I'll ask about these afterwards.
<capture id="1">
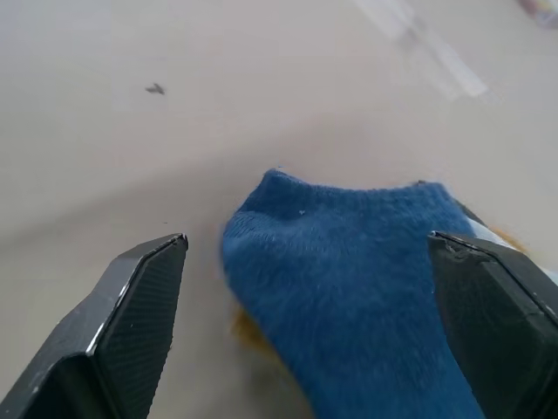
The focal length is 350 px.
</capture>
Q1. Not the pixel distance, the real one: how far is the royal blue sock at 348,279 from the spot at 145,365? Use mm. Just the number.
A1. 71

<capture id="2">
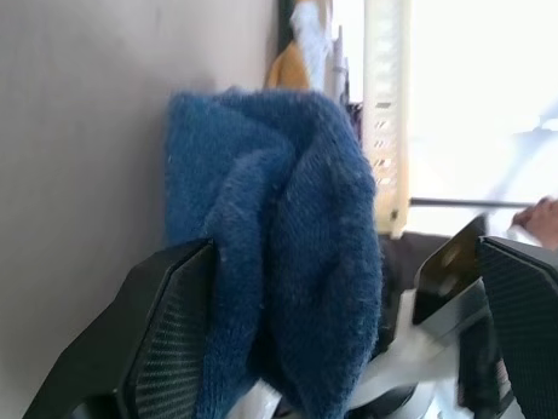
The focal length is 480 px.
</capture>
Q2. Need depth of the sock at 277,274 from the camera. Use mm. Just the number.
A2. 111

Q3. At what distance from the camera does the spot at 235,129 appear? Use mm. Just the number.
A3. 127

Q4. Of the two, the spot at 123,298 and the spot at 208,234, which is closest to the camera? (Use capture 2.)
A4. spot at 123,298

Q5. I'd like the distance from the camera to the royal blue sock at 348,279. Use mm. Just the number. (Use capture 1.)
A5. 118

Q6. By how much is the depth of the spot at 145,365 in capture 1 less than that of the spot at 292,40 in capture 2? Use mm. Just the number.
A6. 253

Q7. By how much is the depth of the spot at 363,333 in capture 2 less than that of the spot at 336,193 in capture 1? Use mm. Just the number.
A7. 39

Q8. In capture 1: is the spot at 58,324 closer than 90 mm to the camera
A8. Yep

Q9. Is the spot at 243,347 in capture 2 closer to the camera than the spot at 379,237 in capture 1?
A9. Yep

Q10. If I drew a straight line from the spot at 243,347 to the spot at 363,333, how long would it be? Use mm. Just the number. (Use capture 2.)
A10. 27

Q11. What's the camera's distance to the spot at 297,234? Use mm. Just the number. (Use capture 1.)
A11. 125

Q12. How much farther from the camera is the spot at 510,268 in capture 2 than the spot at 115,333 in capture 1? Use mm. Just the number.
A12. 26

